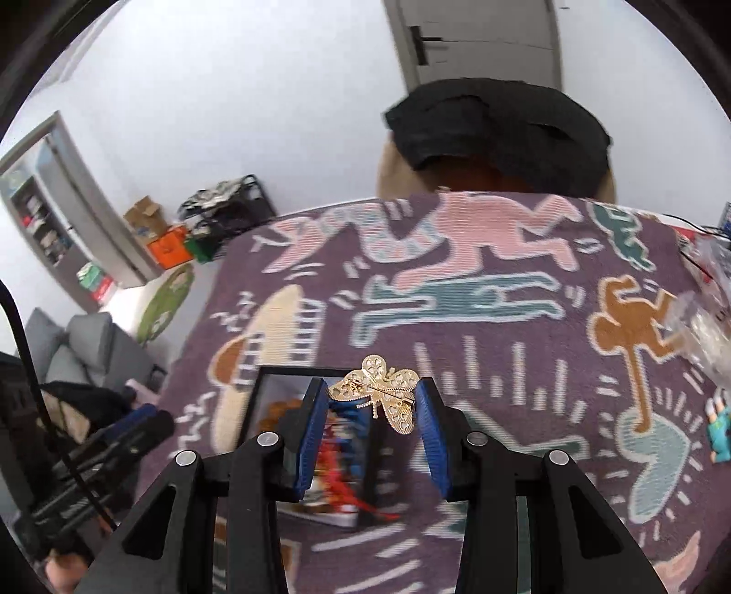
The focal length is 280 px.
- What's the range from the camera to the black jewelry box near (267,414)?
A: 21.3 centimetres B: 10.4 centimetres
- A: 21.3 centimetres
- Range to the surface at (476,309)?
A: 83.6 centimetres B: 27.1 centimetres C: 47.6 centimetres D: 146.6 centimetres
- B: 27.1 centimetres
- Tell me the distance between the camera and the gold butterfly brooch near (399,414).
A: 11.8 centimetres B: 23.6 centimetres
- A: 11.8 centimetres
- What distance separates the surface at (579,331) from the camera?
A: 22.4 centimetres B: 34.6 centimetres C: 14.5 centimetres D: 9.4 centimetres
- A: 22.4 centimetres
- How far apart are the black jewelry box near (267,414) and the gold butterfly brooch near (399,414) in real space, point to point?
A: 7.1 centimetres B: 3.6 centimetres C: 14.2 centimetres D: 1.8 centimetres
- C: 14.2 centimetres
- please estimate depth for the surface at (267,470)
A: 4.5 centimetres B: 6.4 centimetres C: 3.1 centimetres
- B: 6.4 centimetres
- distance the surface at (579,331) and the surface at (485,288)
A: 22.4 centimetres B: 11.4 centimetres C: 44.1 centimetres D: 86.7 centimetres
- B: 11.4 centimetres
